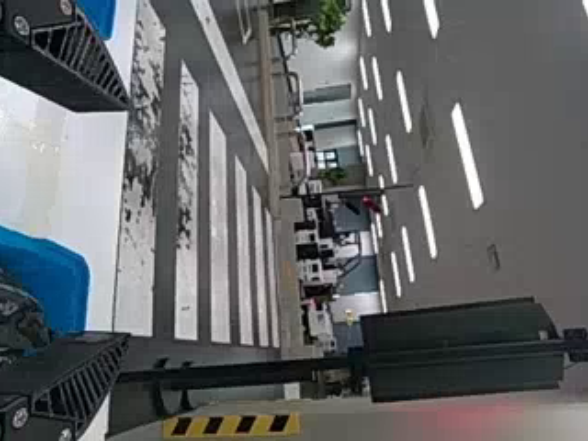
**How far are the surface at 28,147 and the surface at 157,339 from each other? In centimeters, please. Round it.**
roughly 208 centimeters

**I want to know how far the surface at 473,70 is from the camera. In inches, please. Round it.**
roughly 165 inches

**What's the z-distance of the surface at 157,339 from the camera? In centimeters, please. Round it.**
roughly 232 centimeters

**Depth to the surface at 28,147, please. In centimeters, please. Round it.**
roughly 46 centimeters

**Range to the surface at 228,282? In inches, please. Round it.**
roughly 156 inches

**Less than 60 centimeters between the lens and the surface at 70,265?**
yes

